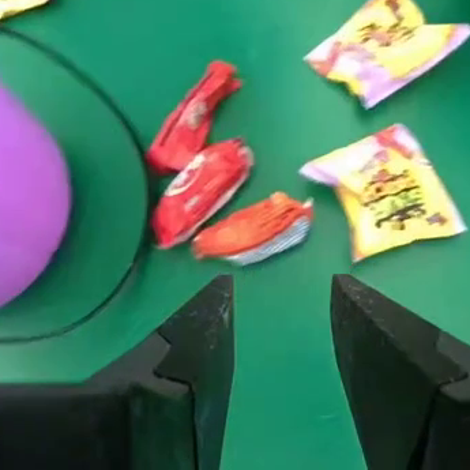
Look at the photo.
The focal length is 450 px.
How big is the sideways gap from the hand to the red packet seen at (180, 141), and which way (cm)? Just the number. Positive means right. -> -5.1
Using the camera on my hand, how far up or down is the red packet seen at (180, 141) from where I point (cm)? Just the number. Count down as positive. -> -0.4
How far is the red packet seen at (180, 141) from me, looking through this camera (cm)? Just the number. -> 28.7
